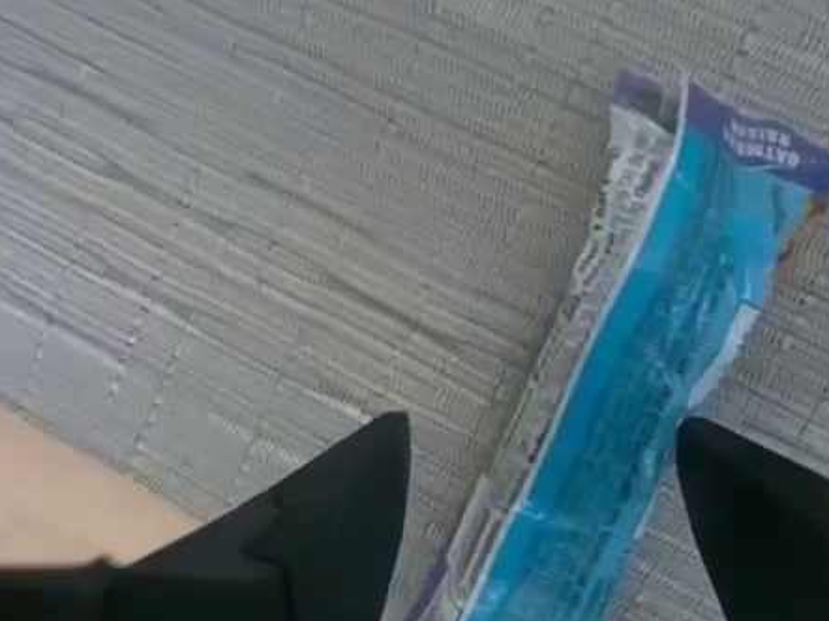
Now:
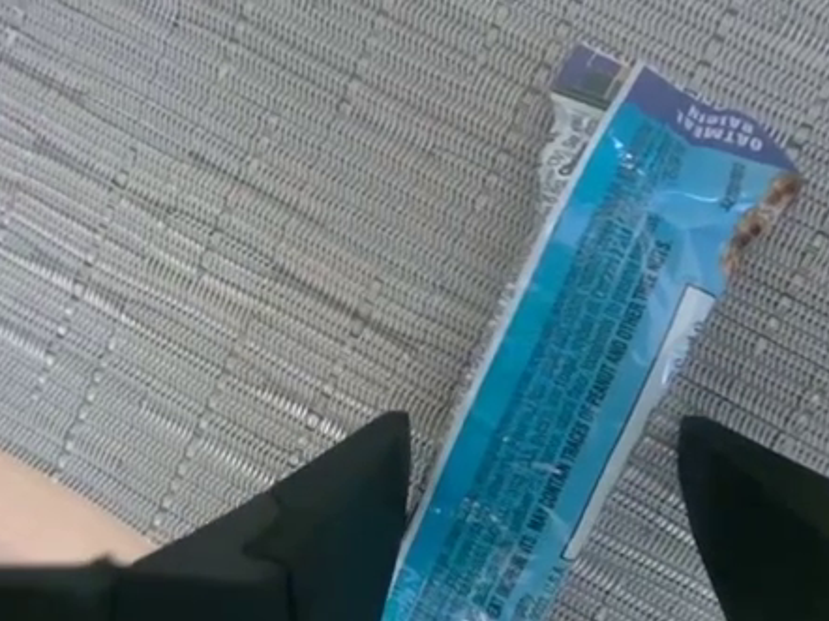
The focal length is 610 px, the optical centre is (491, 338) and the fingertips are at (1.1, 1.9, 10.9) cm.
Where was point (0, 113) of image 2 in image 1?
[75, 141]
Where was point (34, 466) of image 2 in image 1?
[109, 465]
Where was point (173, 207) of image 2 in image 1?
[233, 223]
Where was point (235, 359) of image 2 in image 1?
[292, 363]
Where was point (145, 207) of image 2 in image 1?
[207, 224]
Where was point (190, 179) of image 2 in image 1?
[249, 197]
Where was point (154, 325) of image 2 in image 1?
[217, 333]
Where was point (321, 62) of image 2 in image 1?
[368, 86]
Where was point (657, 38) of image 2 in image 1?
[684, 55]
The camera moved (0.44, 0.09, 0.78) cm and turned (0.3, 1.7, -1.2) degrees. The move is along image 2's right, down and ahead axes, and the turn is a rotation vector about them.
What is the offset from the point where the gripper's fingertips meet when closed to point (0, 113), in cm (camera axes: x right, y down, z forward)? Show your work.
Same point in image 1: (75, 141)
Lens distortion: small
With the camera's turn undone = (75, 141) rotated by (-0.3, -1.7, 1.2) degrees = (53, 131)
Parallax in x = 53 - 0 = 53 px
Pixels from centre = 53 - 491 = -438 px
Depth = (focal length * move right - pixels from centre * move ahead) / parallax = (610 * 0.44 - (-438) * 0.78) / 53 = (268.4 - (-341.64)) / 53 = 610.04 / 53 = 11.5 cm
Right of the camera ≈ -9.4 cm
Down from the camera ≈ -4.3 cm
Offset = (right, down, depth) - fingertips = (-9.4, -4.3, 11.5) - (1.1, 1.9, 10.9) = (-10.5, -6.2, 0.6) cm
Would closing now pinch that exact spot? no
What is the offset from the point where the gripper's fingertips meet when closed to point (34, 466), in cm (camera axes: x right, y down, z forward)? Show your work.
Same point in image 1: (109, 465)
Lens distortion: small
With the camera's turn undone = (109, 465) rotated by (-0.3, -1.7, 1.2) degrees = (80, 462)
Parallax in x = 80 - 34 = 46 px
Pixels from centre = 80 - 491 = -411 px
Depth = (focal length * move right - pixels from centre * move ahead) / parallax = (610 * 0.44 - (-411) * 0.78) / 46 = (268.4 - (-320.58)) / 46 = 588.98 / 46 = 12.8 cm
Right of the camera = (x - centre x) * depth / focal length = (34 - 491) * 12.8 / 610 = -9.6 cm
Down from the camera = (y - centre y) * depth / focal length = (466 - 338) * 12.8 / 610 = 2.7 cm
Offset = (right, down, depth) - fingertips = (-9.6, 2.7, 12.8) - (1.1, 1.9, 10.9) = (-10.7, 0.8, 1.9) cm
Would closing now pinch that exact spot? no
